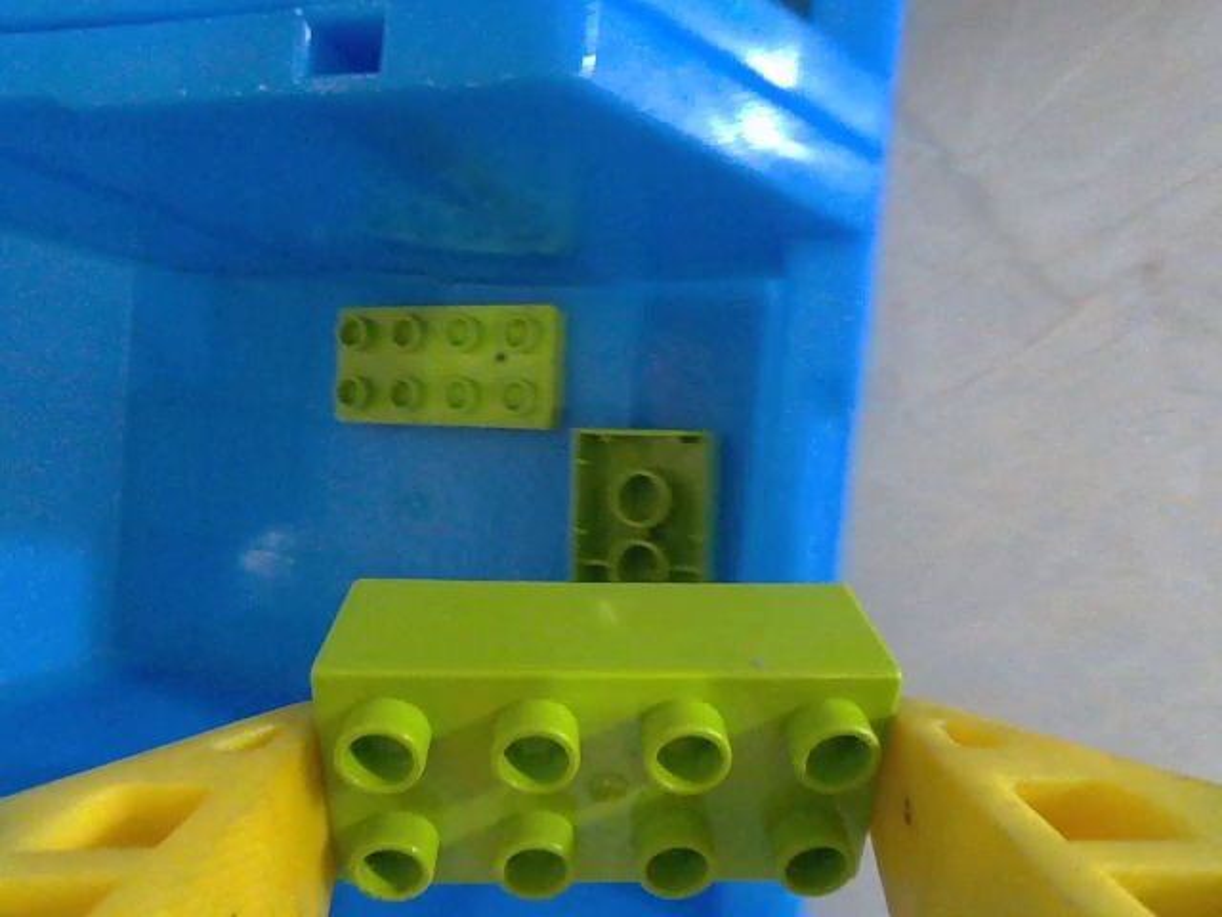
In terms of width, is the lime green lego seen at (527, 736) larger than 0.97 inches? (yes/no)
Yes.

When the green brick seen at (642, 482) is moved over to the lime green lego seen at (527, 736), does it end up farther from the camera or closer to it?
Closer.

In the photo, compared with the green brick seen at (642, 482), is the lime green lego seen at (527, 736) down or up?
Down.

